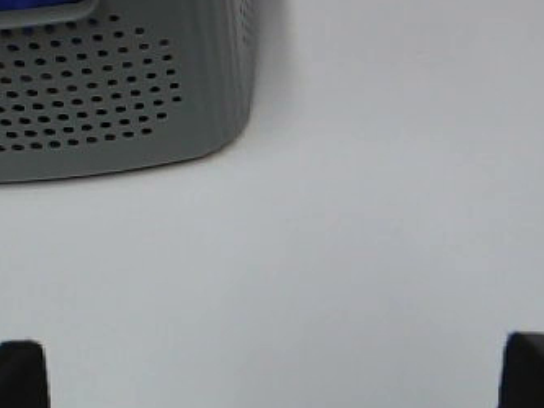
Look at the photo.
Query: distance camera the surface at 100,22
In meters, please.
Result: Close to 0.382 m.
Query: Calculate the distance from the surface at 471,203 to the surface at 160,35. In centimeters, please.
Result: About 19.3 cm apart.
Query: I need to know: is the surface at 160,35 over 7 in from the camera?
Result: Yes
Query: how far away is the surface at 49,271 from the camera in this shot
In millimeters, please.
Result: About 443 mm.
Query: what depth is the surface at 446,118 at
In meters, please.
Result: Roughly 0.490 m.
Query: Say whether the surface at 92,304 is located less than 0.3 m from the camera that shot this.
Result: No
